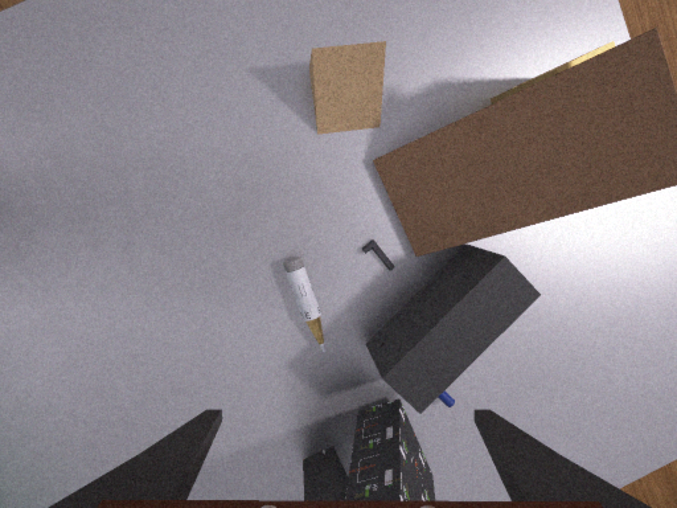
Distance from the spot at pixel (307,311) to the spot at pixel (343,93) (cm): 20.4
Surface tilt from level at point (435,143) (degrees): 41
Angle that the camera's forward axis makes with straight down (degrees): 10
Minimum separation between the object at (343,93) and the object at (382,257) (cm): 10.7
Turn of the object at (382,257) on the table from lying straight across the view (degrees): 51
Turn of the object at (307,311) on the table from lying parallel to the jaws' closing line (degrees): 72
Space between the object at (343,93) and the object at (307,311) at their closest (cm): 11.8
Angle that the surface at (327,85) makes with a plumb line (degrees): 47
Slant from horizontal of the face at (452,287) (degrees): 90
